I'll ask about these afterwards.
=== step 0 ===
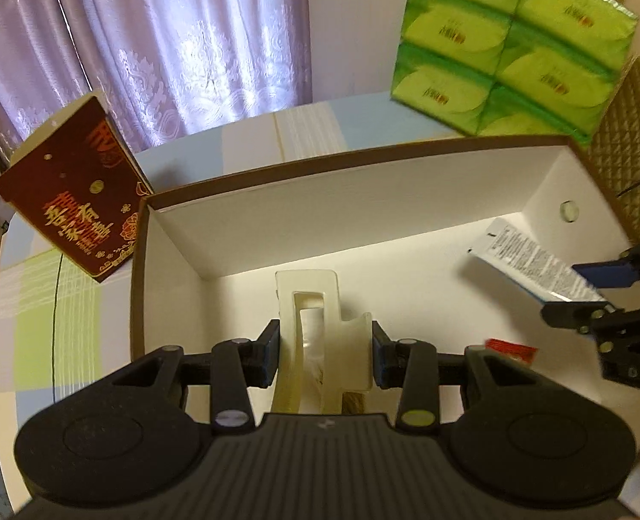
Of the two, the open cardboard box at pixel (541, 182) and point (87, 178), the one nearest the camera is point (87, 178).
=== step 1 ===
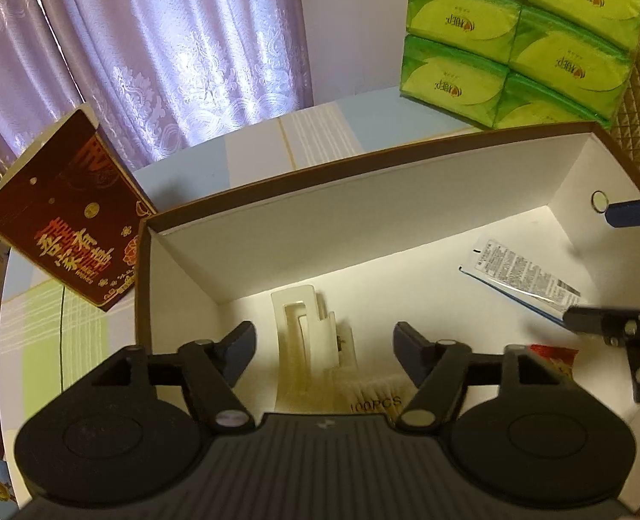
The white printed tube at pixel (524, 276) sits 22.6 cm from the camera.
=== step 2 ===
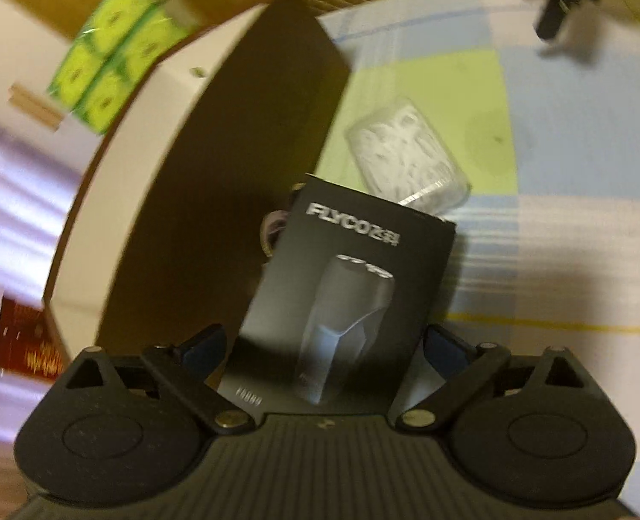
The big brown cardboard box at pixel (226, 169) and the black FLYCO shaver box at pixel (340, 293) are 11.3 cm apart.
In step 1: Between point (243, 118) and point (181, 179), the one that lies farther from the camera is point (243, 118).
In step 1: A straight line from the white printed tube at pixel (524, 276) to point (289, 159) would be 26.1 cm long.
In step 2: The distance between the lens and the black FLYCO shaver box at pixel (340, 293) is 13.0 cm.
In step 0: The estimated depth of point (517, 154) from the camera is 21.2 cm.
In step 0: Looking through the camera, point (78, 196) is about 18.8 cm away.
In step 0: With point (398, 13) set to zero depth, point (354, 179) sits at -29.3 cm.
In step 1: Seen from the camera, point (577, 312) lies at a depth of 12.8 cm.
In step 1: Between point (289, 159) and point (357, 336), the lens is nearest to point (357, 336).
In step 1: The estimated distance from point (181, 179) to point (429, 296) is 28.7 cm.
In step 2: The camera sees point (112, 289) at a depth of 14.0 cm.
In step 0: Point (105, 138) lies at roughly 18.2 cm from the camera.
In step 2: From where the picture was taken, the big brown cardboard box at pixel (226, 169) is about 18.7 cm away.
